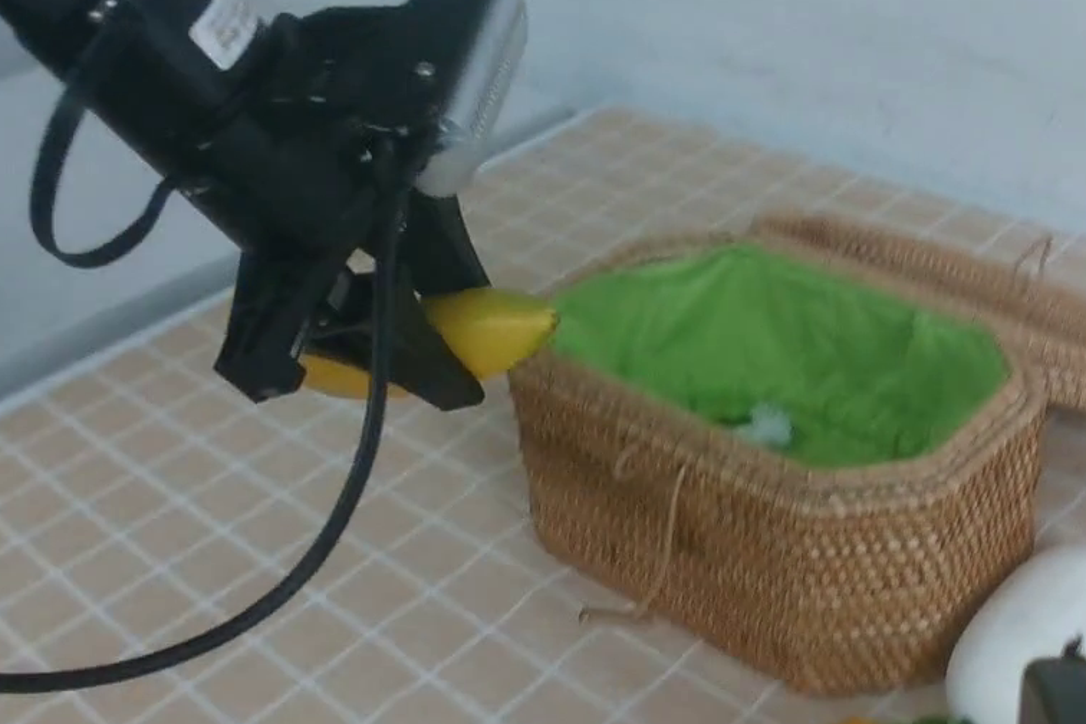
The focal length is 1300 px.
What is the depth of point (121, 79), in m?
0.398
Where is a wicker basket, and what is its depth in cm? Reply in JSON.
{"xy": [826, 571], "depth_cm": 56.8}
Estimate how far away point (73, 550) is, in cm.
77.4
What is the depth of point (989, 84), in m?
0.952
